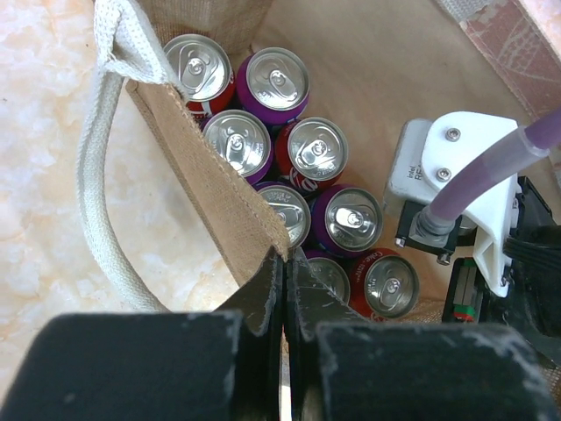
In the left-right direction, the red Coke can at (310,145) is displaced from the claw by 1.8 centimeters right.
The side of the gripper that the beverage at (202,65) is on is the left.
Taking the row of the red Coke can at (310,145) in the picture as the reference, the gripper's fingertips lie below it.
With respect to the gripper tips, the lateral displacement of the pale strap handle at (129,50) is 5.3 centimeters left.
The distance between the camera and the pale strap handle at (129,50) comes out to 11.3 centimeters.
